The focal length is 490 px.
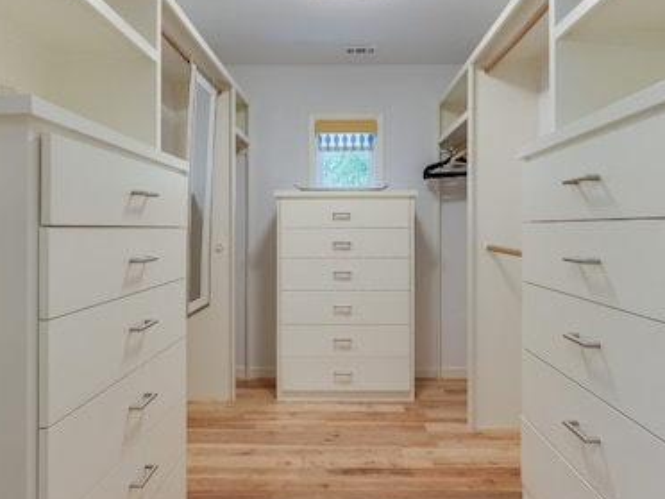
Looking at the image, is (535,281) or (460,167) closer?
(535,281)

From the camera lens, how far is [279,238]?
109 inches

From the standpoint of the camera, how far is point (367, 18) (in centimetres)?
247

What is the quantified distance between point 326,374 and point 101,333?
1907mm

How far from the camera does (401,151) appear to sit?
10.8 feet

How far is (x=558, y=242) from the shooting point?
1.15 m

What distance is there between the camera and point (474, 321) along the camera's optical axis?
94.8 inches

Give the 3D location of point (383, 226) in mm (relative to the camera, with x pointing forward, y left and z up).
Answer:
(2758, -282, 139)

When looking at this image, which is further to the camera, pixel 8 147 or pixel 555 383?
pixel 555 383

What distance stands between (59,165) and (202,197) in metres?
1.49

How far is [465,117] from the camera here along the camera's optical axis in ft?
8.49

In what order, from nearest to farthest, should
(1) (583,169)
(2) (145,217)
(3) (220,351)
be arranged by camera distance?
(1) (583,169) → (2) (145,217) → (3) (220,351)

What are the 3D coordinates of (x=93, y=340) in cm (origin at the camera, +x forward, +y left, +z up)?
(100, 48, -18)

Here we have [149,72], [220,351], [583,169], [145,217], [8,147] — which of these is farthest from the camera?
[220,351]

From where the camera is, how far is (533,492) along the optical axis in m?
1.33

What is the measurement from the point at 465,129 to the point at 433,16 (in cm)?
68

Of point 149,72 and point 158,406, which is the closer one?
point 158,406

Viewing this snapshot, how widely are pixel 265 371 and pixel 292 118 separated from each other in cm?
170

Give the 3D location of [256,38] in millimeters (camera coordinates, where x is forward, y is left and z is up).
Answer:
(2724, 438, 1215)

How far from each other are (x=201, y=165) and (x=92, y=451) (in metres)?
1.50

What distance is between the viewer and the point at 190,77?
82.4 inches

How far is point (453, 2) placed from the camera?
90.2 inches

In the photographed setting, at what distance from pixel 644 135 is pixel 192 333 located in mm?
2437
